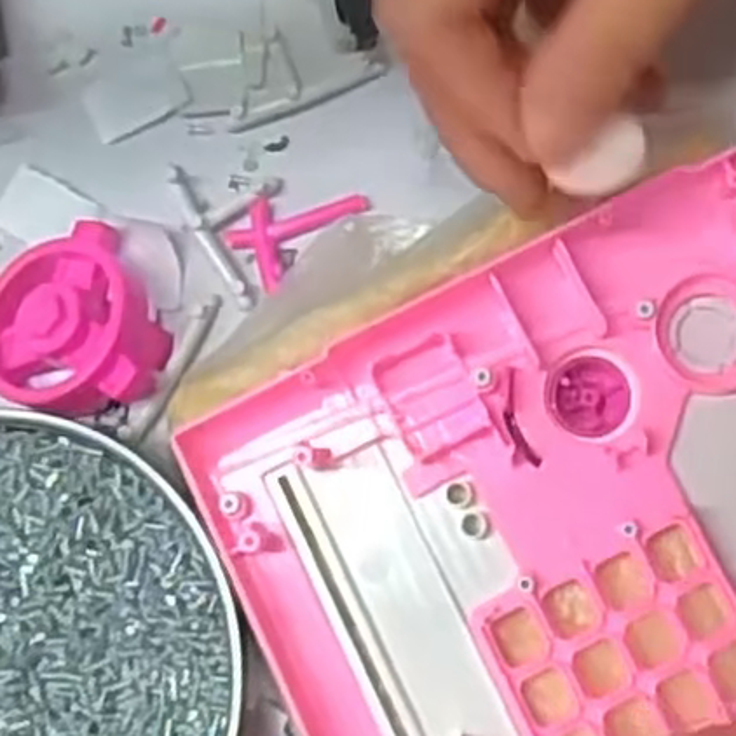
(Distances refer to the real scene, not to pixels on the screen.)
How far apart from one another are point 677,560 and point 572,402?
4.8cm

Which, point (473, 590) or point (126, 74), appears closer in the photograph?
point (473, 590)

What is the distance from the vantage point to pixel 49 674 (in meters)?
0.318

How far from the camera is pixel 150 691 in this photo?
0.316m

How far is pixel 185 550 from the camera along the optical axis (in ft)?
1.035

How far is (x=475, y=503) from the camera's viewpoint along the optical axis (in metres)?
0.293

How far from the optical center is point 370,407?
297mm

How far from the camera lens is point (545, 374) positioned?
29.3cm

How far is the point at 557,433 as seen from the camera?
0.955ft

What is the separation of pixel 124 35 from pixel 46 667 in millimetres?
184

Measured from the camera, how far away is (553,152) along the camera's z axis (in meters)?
0.243

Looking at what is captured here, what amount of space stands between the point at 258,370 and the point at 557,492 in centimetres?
8.1

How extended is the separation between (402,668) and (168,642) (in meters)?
0.065

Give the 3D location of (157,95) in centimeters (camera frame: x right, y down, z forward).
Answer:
(-6.3, -8.3, 34.9)

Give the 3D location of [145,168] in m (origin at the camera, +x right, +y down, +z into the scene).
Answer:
(-0.066, -0.060, 0.347)

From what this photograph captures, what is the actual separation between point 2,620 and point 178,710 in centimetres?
5.2

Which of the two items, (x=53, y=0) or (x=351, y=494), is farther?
(x=53, y=0)

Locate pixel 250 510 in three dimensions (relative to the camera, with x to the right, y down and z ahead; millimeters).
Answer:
(-29, 35, 296)

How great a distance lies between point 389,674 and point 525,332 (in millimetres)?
91

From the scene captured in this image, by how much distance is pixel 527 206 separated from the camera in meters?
0.269
